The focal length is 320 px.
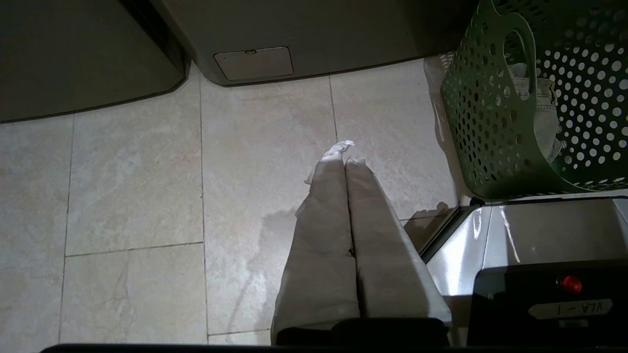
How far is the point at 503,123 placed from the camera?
52.0cm

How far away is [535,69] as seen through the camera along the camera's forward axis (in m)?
0.399

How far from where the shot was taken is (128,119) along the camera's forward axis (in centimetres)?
82.5

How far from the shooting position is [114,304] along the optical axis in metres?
0.737

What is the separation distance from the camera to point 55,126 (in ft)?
2.713

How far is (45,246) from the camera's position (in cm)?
77.4

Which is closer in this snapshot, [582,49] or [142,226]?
[582,49]

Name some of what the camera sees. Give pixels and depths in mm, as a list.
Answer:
- basket (485, 127): 582 mm

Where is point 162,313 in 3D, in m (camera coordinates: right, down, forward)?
(-0.347, 0.303, 0.726)

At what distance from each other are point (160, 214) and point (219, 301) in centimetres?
25.5

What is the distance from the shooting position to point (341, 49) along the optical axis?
0.723 m

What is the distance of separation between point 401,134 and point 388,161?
0.079m

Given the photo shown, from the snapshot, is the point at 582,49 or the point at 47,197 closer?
the point at 582,49

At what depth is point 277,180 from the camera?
776mm

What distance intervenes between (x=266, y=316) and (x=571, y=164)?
0.752 m

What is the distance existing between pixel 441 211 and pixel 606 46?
432 millimetres

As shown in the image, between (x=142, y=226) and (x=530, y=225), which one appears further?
(x=142, y=226)

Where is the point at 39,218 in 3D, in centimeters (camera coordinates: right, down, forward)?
(-68.6, 9.1, 78.7)
